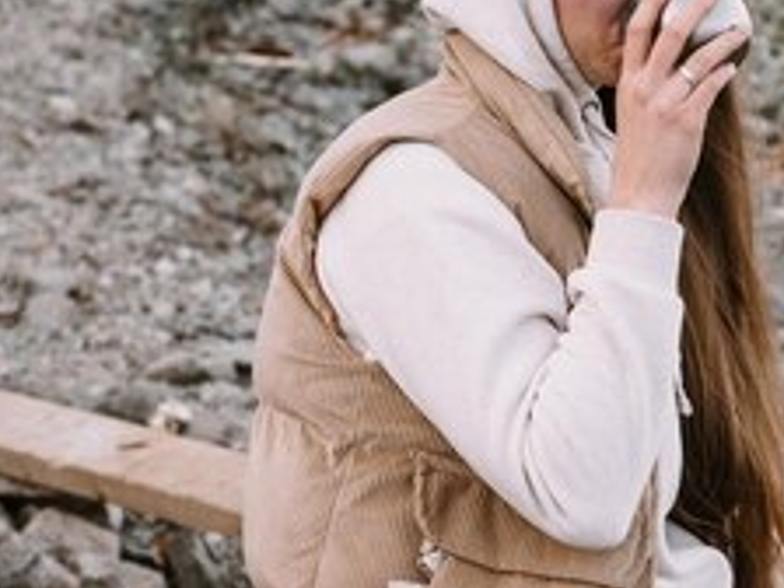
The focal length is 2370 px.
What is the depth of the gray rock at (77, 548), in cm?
674.6
